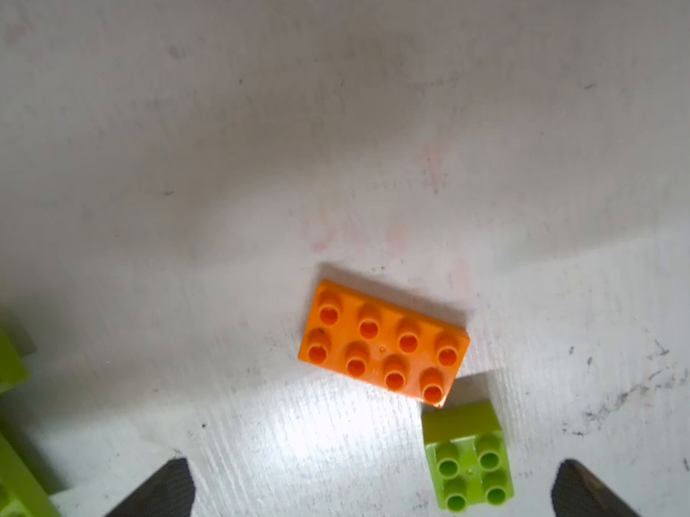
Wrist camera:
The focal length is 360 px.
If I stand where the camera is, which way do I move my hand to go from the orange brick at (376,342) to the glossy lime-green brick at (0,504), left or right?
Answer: left
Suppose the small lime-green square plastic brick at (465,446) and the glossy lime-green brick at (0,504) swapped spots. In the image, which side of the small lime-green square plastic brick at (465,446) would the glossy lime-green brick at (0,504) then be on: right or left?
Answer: right
